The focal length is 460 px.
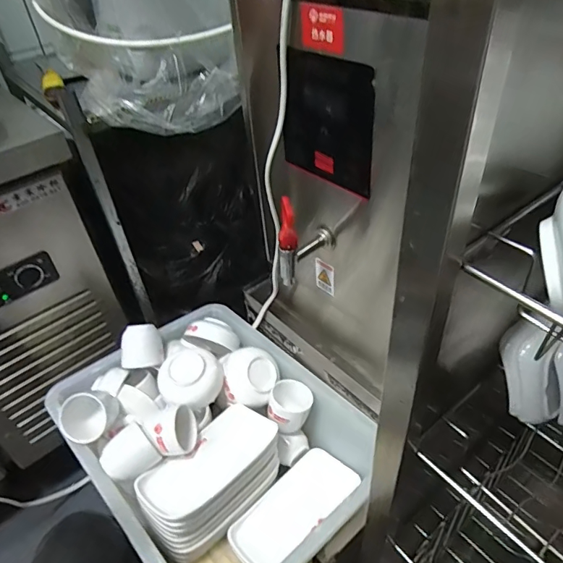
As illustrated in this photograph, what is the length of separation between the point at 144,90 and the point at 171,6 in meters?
0.135

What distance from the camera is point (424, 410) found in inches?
16.15

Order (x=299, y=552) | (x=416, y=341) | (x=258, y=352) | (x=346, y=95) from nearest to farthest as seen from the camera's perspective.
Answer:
(x=416, y=341)
(x=346, y=95)
(x=299, y=552)
(x=258, y=352)

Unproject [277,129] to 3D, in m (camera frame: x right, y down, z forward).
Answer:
(-0.005, -0.197, 0.594)

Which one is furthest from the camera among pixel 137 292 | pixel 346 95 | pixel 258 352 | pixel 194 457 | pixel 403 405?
pixel 137 292

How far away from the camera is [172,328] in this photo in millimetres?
886

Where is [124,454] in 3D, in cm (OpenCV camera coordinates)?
(-22.7, 25.1, 66.4)

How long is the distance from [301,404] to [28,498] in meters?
0.657

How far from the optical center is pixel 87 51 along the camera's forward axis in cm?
86.7

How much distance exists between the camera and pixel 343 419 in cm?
73.6

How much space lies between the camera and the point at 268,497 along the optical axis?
751mm

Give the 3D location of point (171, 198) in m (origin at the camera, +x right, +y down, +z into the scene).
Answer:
(-0.209, -0.158, 0.872)

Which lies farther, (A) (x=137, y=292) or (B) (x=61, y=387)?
(A) (x=137, y=292)

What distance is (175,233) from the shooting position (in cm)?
92.4

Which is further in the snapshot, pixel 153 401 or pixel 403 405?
pixel 153 401

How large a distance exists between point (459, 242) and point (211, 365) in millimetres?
558

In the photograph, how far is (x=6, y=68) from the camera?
3.044 feet

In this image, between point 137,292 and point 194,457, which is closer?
point 194,457

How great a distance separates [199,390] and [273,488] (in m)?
0.204

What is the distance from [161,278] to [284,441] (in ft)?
1.403

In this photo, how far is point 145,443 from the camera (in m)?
0.681

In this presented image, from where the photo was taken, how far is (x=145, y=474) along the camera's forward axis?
0.671m

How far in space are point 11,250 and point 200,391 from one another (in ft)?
1.237
